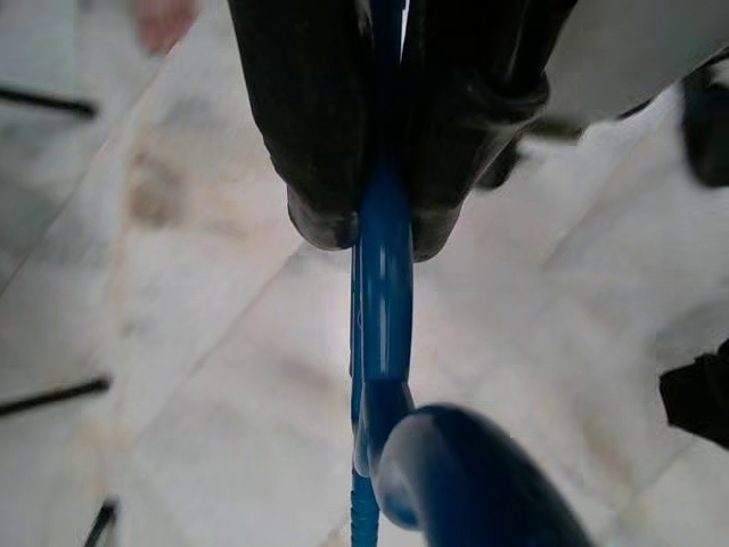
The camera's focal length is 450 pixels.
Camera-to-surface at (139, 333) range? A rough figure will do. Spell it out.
Twenty-eight inches.

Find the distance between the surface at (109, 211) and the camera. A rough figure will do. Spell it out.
Twenty-eight inches.

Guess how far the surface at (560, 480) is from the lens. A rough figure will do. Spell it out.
Twenty-five inches.

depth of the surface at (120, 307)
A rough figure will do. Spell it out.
Twenty-eight inches.

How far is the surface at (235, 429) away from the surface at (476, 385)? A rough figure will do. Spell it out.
Fourteen inches.

